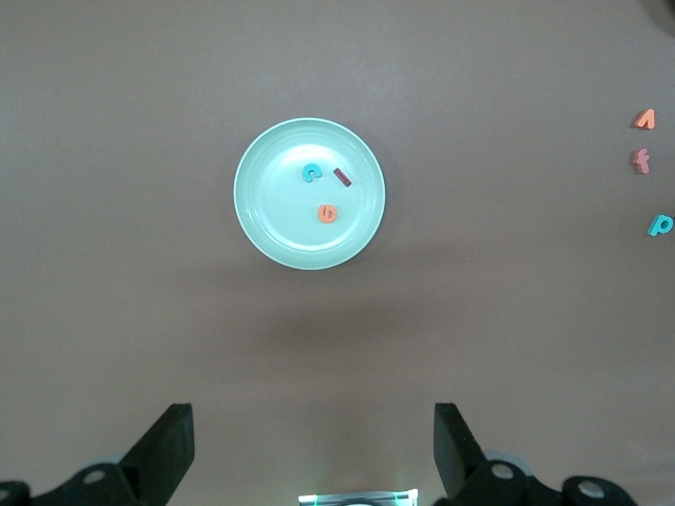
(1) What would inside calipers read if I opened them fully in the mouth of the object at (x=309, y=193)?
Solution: Roughly 18 centimeters
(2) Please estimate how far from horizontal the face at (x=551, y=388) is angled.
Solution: Roughly 0 deg
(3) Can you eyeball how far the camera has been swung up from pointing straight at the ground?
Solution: Roughly 12 deg
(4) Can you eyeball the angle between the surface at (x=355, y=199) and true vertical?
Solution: Roughly 85 deg
